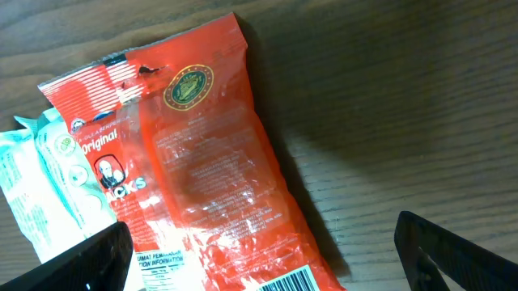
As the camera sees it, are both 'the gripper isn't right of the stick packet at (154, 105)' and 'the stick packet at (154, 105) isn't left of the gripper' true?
no
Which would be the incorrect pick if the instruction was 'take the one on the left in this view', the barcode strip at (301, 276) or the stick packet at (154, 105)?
the barcode strip
